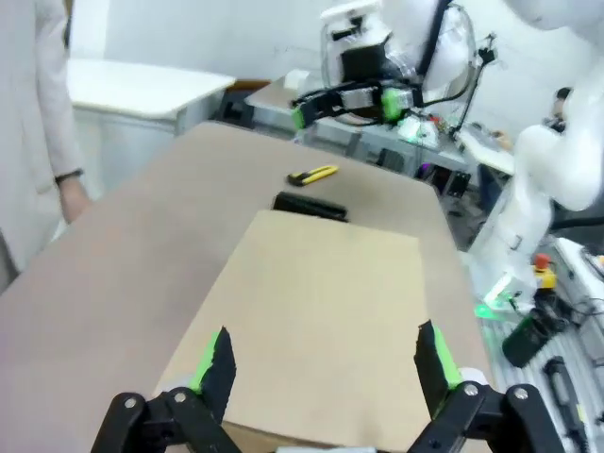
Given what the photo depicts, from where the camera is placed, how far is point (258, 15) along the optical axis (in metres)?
2.630

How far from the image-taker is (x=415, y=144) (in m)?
1.591

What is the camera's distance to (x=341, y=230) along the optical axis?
1.190ft

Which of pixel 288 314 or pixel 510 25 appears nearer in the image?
pixel 288 314

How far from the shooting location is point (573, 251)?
0.823m

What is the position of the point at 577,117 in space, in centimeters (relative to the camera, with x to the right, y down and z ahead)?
(47.2, -19.6, 42.7)

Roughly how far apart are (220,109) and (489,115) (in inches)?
100.39

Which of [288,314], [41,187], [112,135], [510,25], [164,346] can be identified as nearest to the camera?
[288,314]

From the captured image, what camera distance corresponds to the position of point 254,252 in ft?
1.024

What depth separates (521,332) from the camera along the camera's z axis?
0.559 metres

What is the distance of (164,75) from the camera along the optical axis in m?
1.128

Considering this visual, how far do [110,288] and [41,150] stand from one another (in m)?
0.240

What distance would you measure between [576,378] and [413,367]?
659 millimetres

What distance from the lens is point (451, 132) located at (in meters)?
1.955

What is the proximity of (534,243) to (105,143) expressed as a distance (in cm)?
142.5

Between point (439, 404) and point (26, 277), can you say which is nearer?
point (439, 404)

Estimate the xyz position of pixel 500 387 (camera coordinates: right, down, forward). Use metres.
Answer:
(0.373, 0.291, 0.520)

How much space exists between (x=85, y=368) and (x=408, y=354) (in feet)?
0.945

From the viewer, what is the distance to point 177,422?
0.092 m

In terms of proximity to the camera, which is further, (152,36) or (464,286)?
(152,36)

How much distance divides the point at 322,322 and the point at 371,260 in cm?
9.8

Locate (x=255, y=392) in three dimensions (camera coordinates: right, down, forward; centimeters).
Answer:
(-3.0, 10.2, 20.0)

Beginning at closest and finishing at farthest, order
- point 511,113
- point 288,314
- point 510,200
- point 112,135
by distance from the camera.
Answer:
point 288,314
point 510,200
point 112,135
point 511,113
